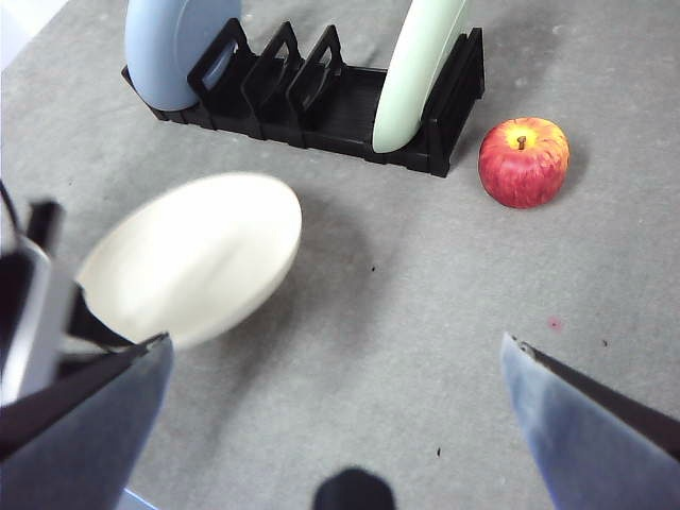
Q: What's the range from the camera to point (563,435)?
A: 10.4 cm
Q: Need the camera-distance difference: point (595,217) minus point (75,335).
A: 7.0 cm
Q: What is the distance between point (210,427) and point (563,435), measured point to point?
A: 36.4 cm
